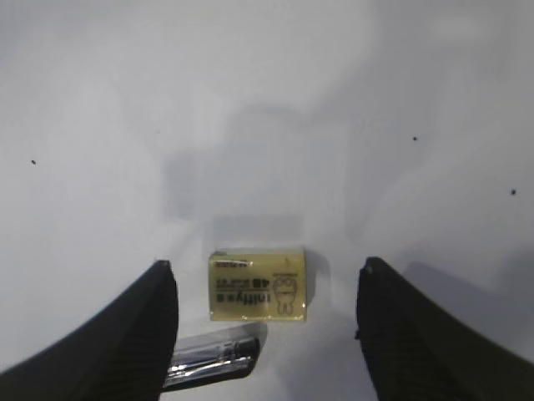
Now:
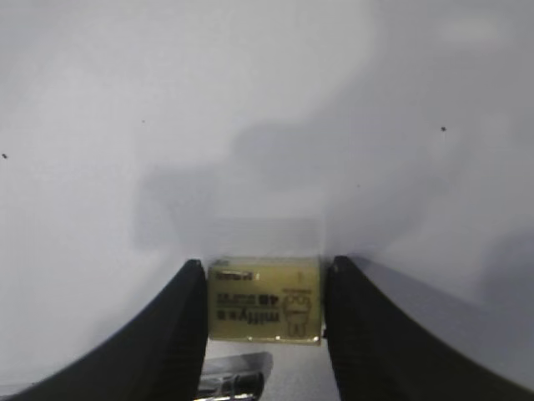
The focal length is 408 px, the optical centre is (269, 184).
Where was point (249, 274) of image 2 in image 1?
[244, 262]
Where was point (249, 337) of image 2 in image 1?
[244, 317]
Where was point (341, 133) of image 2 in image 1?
[322, 142]
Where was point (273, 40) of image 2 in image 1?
[264, 63]
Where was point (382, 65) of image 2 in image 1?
[355, 85]
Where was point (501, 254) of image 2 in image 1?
[455, 242]
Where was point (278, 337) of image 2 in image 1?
[269, 316]
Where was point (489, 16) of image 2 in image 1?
[444, 44]
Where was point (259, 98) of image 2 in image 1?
[252, 112]
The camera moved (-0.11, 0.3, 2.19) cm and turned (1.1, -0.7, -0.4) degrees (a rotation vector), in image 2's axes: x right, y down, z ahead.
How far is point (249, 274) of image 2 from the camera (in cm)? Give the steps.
In image 1: (244, 262)
Lens distortion: small
Corrected for the turn = (244, 262) rotated by (-1.1, 0.7, 0.4) degrees = (248, 270)
Parallax in y = 270 - 274 = -4 px, too small to triangulate
Estimated depth ~ 11.4 cm
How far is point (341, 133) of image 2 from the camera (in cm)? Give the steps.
In image 1: (322, 142)
Lens distortion: small
Corrected for the turn = (322, 142) rotated by (-1.1, 0.7, 0.4) degrees = (327, 150)
Parallax in y = 150 - 133 = 17 px
Pixels from centre = 150 - 184 = -34 px
Depth = (focal length * move down - pixels from centre * move ahead) / parallax = (408 * 0.3 - (-34) * 2.19) / 17 = (122.4 - (-74.46)) / 17 = 196.86 / 17 = 11.6 cm
